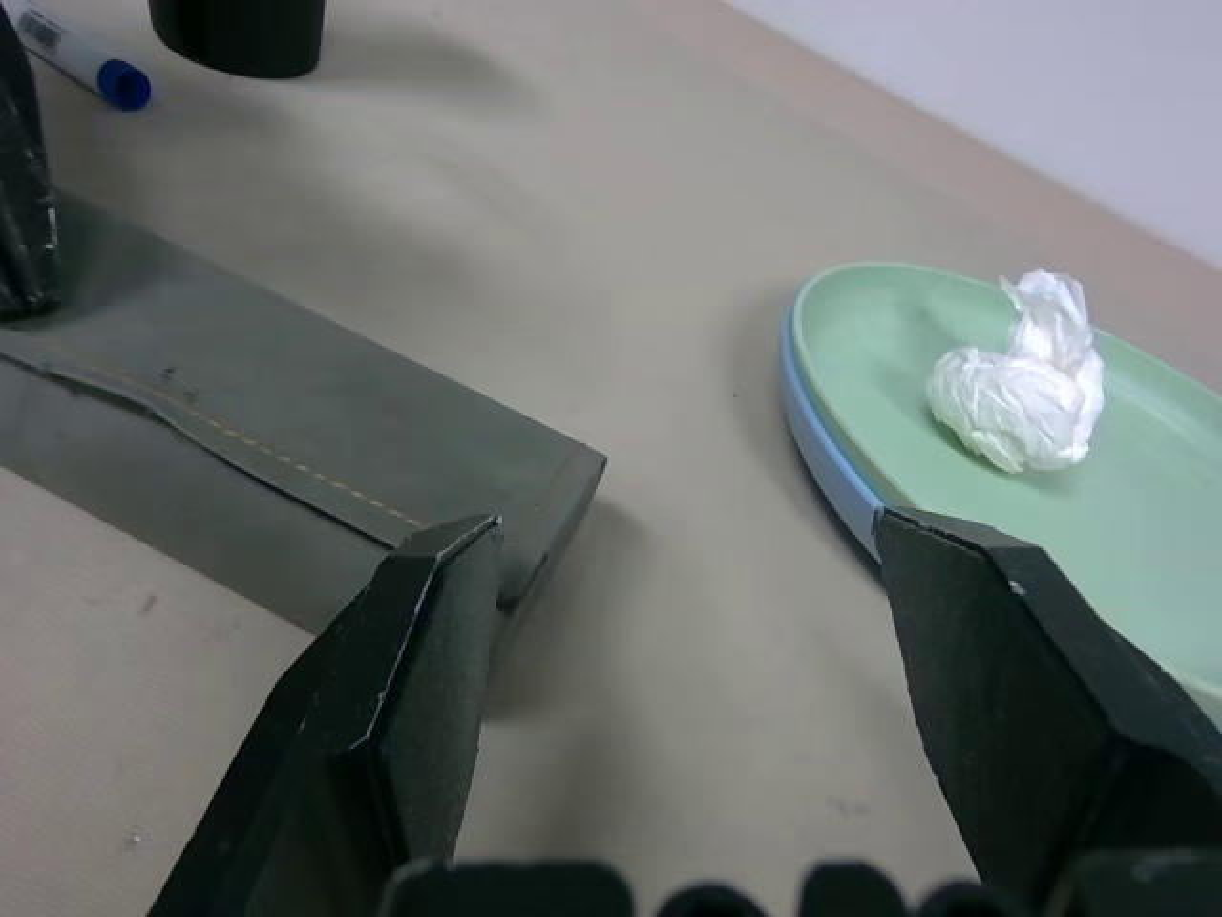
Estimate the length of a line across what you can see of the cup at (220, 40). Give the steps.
Real span: about 5.3 cm
Endpoints: (161, 40), (321, 40)
Apparent span = 321 - 161 = 160 px
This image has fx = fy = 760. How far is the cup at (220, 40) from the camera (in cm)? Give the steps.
Depth = focal length * real span / apparent span = 760 * 5.3 / 160 = 25.2 cm
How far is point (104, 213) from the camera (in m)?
0.161
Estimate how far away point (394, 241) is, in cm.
22.2
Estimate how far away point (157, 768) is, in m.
0.108
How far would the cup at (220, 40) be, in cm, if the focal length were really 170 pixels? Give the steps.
Depth = focal length * real span / apparent span = 170 * 5.3 / 160 = 5.6 cm
